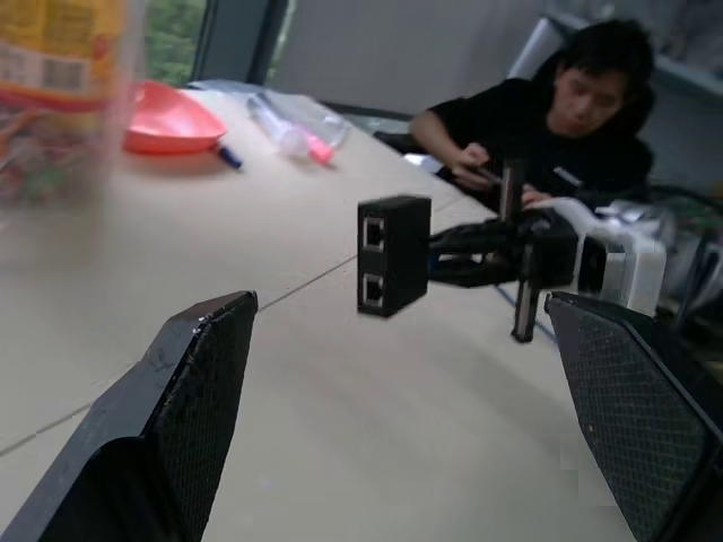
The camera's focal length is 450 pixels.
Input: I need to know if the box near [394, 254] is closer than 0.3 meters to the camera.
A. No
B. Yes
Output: B
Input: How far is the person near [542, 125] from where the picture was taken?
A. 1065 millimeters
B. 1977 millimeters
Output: A
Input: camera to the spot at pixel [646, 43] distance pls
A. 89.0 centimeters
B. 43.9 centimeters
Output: A
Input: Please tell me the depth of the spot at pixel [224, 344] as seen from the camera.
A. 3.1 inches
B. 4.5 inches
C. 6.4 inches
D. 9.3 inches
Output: A
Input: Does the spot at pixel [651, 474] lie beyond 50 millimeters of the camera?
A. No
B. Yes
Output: B
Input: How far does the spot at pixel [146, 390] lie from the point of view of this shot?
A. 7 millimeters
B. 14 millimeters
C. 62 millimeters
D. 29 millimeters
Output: C
